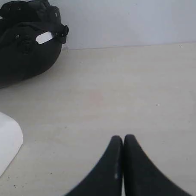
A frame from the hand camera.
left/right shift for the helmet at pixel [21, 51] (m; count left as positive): +0.198
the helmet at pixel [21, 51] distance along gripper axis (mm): 326
